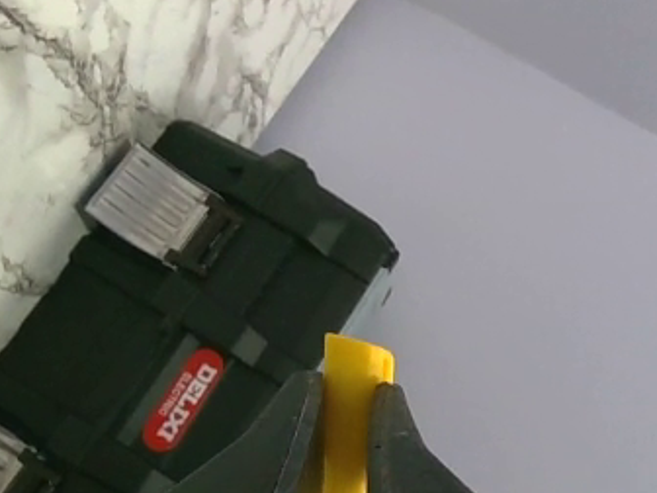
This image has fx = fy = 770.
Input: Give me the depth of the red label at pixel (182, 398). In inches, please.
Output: 21.4 in.
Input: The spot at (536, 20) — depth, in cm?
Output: 82.5 cm.
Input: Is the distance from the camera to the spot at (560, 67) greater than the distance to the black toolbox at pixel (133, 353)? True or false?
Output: True.
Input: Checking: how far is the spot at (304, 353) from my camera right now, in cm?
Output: 56.2 cm.
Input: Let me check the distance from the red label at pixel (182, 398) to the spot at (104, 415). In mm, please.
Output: 54 mm.
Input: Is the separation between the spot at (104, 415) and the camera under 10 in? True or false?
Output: False.
